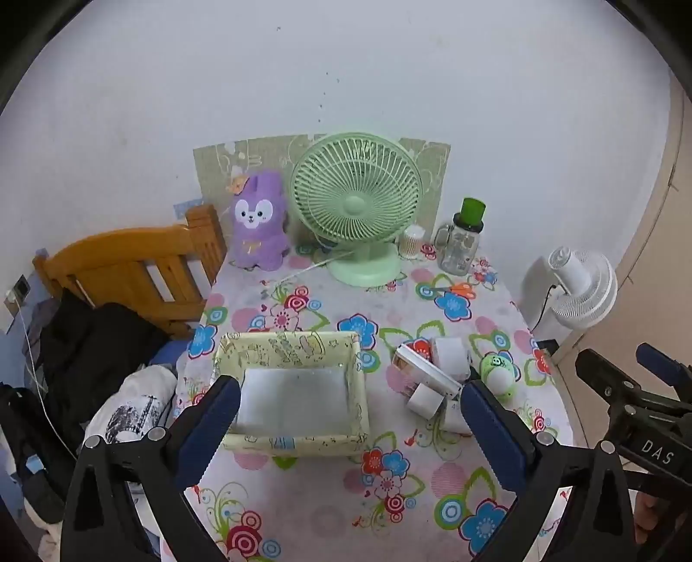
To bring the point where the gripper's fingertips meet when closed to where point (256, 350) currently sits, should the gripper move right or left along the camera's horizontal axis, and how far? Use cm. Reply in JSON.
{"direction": "left", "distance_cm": 13.7}

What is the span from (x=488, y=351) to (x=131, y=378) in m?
0.877

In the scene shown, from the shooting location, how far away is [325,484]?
11.90 inches

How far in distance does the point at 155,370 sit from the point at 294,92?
0.753 metres

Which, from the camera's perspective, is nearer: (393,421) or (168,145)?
(393,421)

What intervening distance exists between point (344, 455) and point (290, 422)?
0.094 metres

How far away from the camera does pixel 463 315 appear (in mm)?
526

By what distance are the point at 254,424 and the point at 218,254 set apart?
455 millimetres

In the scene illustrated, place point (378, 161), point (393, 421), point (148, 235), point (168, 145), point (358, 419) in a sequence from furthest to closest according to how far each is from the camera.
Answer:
1. point (148, 235)
2. point (168, 145)
3. point (393, 421)
4. point (378, 161)
5. point (358, 419)

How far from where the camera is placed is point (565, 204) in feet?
2.020

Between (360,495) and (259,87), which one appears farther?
(259,87)

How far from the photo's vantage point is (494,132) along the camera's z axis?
478 millimetres

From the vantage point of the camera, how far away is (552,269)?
64.5cm

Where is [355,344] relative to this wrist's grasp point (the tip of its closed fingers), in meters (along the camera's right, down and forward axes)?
(0.009, 0.023, 0.225)

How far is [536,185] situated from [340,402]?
77.3 cm

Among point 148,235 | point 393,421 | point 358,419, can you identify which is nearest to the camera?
point 358,419

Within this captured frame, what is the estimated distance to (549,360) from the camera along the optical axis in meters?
1.253

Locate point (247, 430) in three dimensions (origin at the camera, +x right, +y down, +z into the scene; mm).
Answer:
(-150, 191, 342)

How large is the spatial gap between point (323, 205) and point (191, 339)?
753 millimetres

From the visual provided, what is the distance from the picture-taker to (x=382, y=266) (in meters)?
0.595

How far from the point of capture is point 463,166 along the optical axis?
0.553m

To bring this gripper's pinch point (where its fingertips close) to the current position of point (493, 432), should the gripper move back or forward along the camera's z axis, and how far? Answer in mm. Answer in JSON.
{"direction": "back", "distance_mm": 55}

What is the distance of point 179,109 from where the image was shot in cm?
38.2

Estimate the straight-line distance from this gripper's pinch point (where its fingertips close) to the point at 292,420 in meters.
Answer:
0.281

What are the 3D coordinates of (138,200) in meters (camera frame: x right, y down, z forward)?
(-0.570, -0.275, 0.512)

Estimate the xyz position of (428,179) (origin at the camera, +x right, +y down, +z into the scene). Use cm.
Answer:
(19.6, -29.9, 57.9)

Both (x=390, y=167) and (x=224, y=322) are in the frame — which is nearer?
(x=390, y=167)
